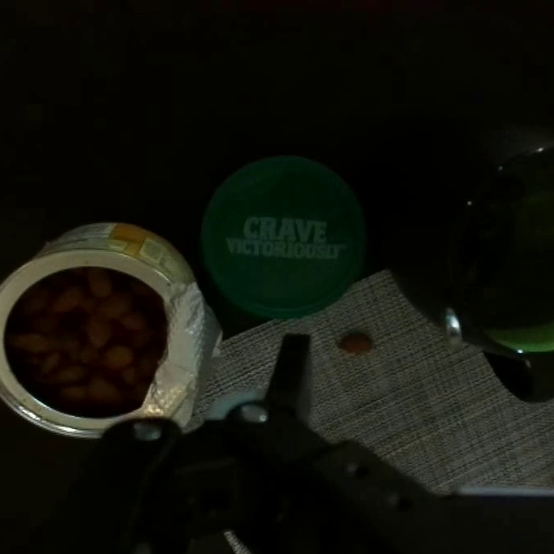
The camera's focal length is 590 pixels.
In this photo, of the green lid at <283, 224> and the grey placemat at <413, 398>, the more distant one is the grey placemat.
Going straight from the green lid at <283, 224> to the grey placemat at <413, 398> covers 13 centimetres.
The width of the green lid at <283, 224> is 8 centimetres.
The estimated depth of the can at <113, 246> from the camera is 25 centimetres.
